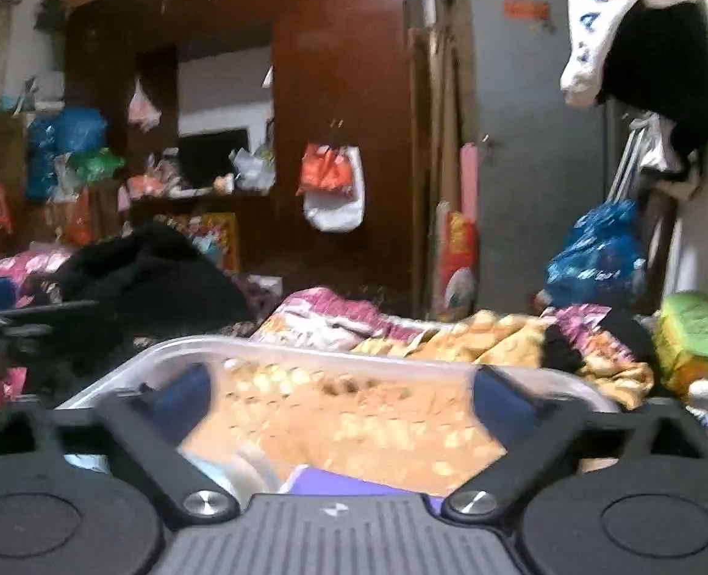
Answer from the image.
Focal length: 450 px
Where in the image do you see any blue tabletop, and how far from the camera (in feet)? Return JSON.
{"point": null, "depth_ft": null}

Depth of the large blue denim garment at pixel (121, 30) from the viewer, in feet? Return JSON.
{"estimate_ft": null}

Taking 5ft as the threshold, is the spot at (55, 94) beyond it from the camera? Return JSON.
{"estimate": true}

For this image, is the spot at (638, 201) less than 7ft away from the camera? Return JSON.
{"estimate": true}

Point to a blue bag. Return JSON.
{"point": [599, 245]}

